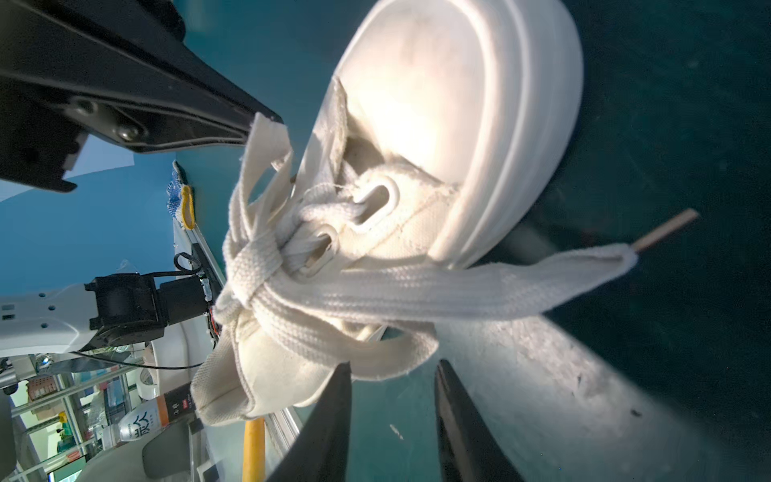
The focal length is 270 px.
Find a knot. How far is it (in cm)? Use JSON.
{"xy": [255, 263], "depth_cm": 9.6}
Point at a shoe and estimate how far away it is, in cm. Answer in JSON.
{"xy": [445, 121], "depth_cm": 7.4}
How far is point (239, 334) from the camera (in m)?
0.119
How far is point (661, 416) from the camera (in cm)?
8.8
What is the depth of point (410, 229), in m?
0.089
